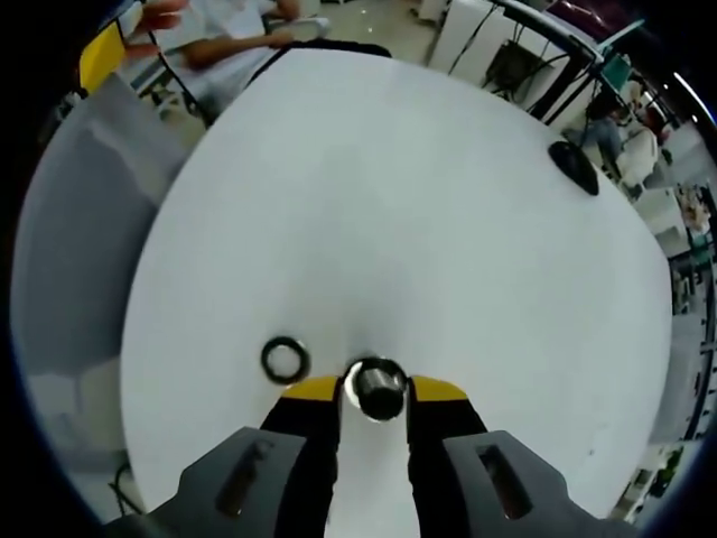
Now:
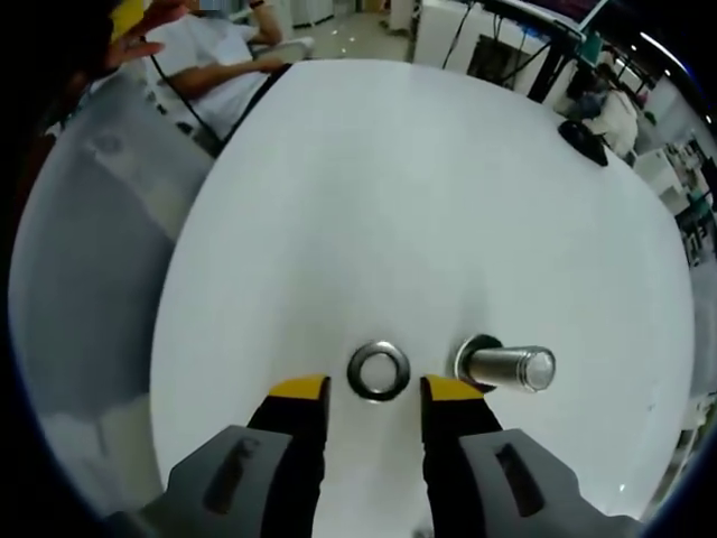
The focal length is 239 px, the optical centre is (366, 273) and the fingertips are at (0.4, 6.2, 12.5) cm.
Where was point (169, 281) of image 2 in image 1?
[147, 257]
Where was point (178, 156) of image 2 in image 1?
[162, 143]
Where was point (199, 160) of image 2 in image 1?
[181, 147]
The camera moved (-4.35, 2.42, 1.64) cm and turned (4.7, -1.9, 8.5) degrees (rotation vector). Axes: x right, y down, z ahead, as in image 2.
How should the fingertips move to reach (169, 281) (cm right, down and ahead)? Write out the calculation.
In image 1: (147, 257)
Lens distortion: too large to triangulate
Estimated depth ≈ 14.1 cm
Right of the camera ≈ -15.6 cm
Down from the camera ≈ 0.7 cm
From the fingertips = (right, down, depth) - fingertips = (-15.6, 0.7, 14.1) - (0.4, 6.2, 12.5) = (-16.0, -5.5, 1.6) cm
Between the fingers? no
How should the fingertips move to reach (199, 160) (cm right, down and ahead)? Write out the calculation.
In image 1: (181, 147)
Lens distortion: noticeable, but triangulation still works here
With the camera's turn undone = (181, 147) rotated by (-4.7, 1.9, -8.5) degrees = (185, 200)
Shift in y = 200 - 160 = 40 px
Pixels from centre = 200 - 273 = -73 px
Depth = (focal length · move down - pixels from centre · move ahead) / shift = (239 · 2.42 - (-73) · 1.64) / 40 = (578.38 - (-119.72)) / 40 = 698.1 / 40 = 17.5 cm
Right of the camera ≈ -16.6 cm
Down from the camera ≈ -11.3 cm
From the fingertips = (right, down, depth) - fingertips = (-16.6, -11.3, 17.5) - (0.4, 6.2, 12.5) = (-17.0, -17.5, 5.0) cm
Between the fingers? no
